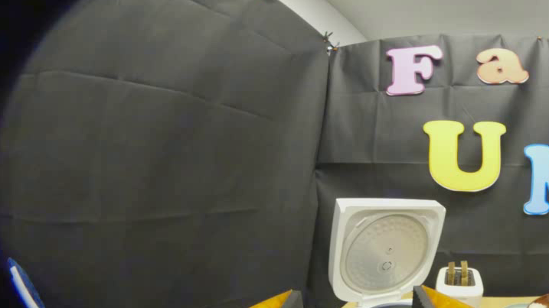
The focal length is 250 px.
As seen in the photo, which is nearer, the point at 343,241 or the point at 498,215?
the point at 343,241

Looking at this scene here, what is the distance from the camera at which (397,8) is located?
2.167 m

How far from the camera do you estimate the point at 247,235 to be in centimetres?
85.1

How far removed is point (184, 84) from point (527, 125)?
4.079 feet

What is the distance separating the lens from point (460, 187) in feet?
2.306

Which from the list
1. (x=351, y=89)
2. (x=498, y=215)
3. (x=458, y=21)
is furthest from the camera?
(x=458, y=21)

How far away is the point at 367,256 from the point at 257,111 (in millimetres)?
736

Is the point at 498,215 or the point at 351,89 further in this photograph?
the point at 351,89

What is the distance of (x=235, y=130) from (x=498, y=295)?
1246 mm

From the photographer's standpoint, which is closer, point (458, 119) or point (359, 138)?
point (458, 119)

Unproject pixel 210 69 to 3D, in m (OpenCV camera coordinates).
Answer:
(-0.247, -0.335, 0.807)

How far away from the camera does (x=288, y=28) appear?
1.130 meters

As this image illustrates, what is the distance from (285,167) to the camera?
1.039m

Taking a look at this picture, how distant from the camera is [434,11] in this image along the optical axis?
1925 mm

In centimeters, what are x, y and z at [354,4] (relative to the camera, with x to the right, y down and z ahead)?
(76.2, -216.9, 240.5)

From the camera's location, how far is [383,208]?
38.5cm

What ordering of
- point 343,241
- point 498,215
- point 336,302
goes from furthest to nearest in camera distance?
point 336,302
point 498,215
point 343,241

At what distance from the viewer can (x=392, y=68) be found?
3.495 feet

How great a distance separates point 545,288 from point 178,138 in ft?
4.722

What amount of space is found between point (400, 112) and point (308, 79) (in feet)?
1.663

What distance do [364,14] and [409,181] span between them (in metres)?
2.794

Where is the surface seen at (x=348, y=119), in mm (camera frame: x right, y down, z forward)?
(353, -197, 1147)

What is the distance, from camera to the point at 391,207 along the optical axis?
0.384 meters
